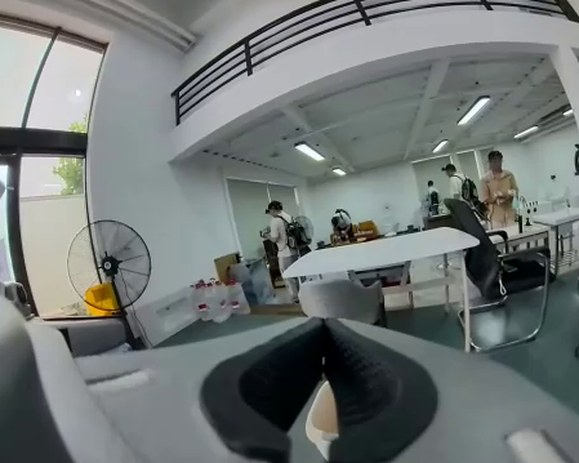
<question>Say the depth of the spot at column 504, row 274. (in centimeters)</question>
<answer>72.1 cm</answer>
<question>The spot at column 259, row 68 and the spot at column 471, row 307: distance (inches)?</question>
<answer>142.2 in</answer>
